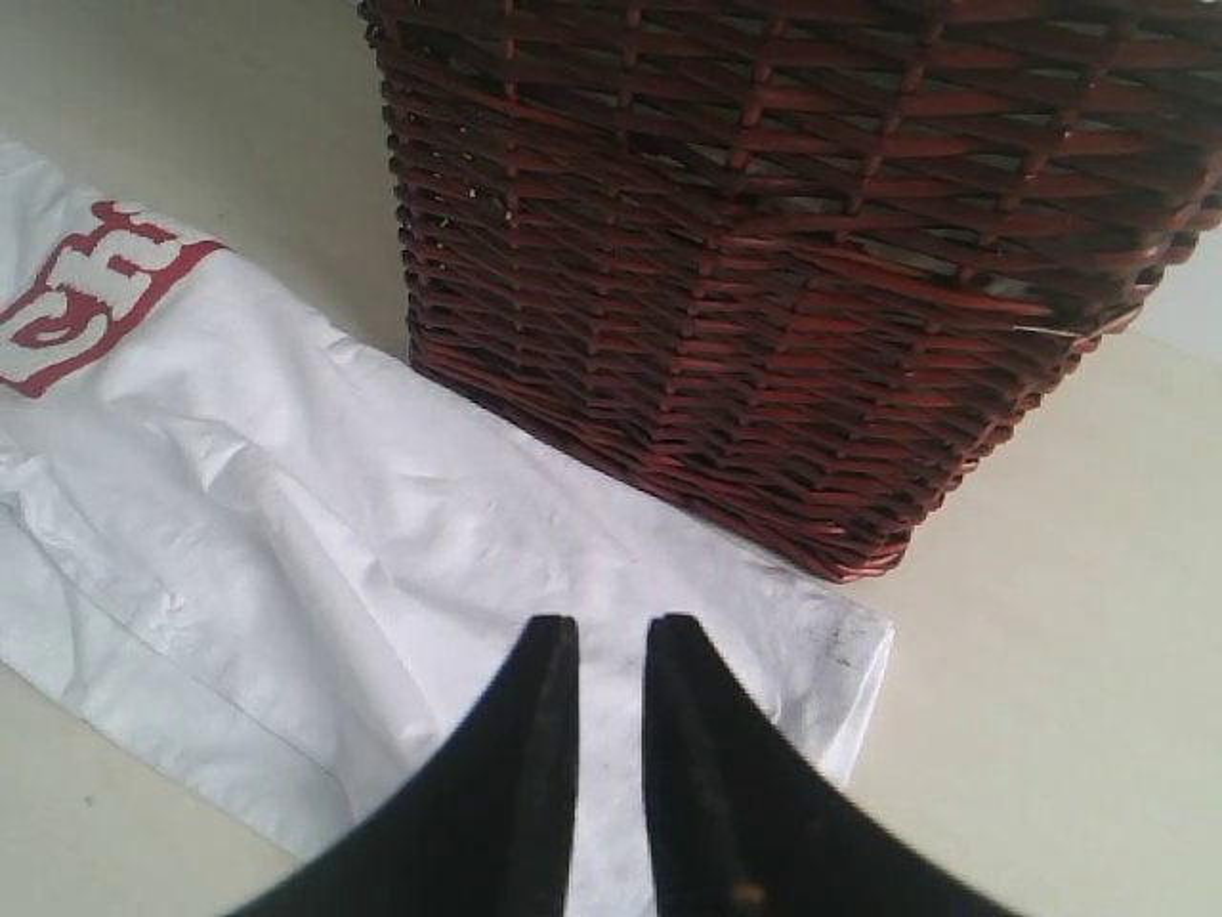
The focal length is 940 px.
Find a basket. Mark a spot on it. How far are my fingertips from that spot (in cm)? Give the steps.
Where the fingertips would meet: pixel (620, 684), depth ≈ 12.0 cm
Basket: pixel (770, 256), depth ≈ 32.3 cm
Forward = object depth - fingertip depth = 32.3 - 12.0 = 20.3 cm
Right of the fingertips ≈ 5.4 cm
Down from the fingertips ≈ -9.0 cm
Distance = √(forward² + right² + down²) = √(20.3² + 5.4² + (-9.0)²) = 22.9 cm
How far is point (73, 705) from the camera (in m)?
0.399
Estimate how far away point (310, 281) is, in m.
0.549
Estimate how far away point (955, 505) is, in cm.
50.0
